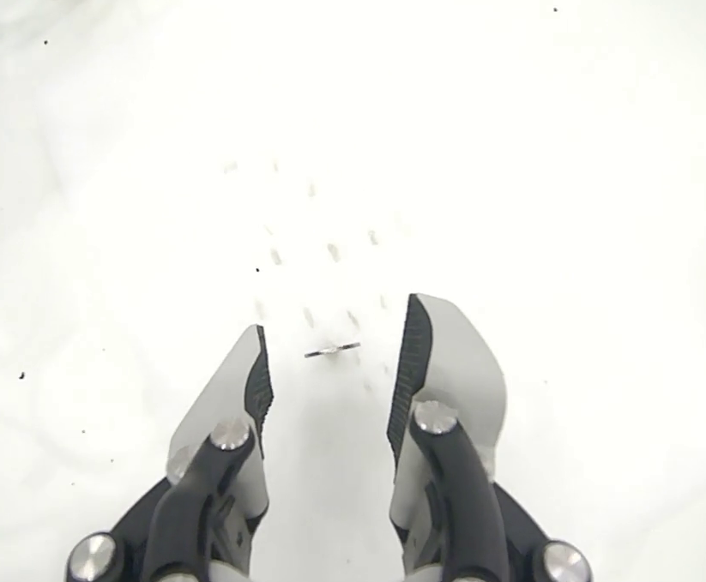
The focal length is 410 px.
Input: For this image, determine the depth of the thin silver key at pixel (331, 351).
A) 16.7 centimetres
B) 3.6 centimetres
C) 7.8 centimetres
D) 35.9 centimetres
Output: A
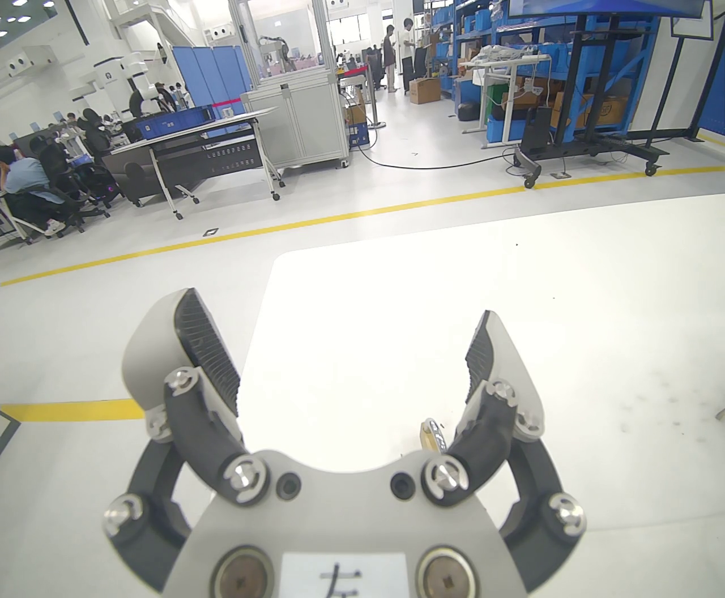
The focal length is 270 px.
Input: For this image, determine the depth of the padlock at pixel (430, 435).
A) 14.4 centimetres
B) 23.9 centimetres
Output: B
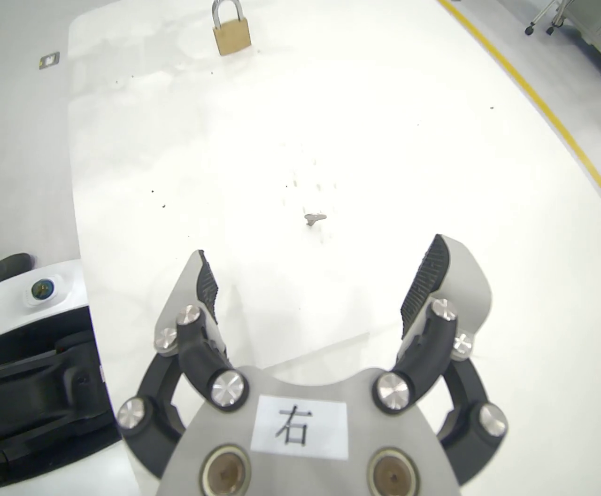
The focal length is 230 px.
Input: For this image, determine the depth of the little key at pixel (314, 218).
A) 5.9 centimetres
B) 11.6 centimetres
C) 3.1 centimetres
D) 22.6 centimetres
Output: D
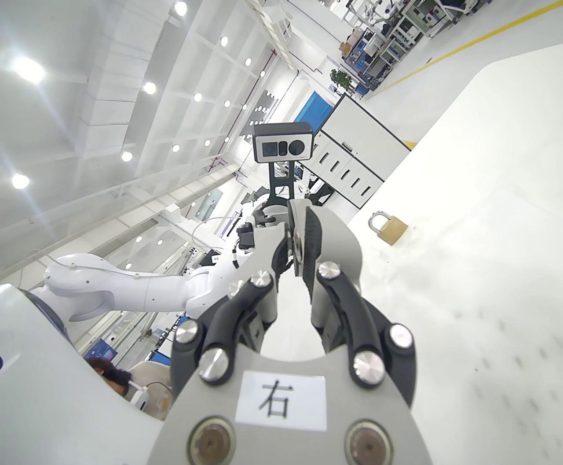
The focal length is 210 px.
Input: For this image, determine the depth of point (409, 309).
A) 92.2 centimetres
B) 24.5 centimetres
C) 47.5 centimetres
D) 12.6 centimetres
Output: B
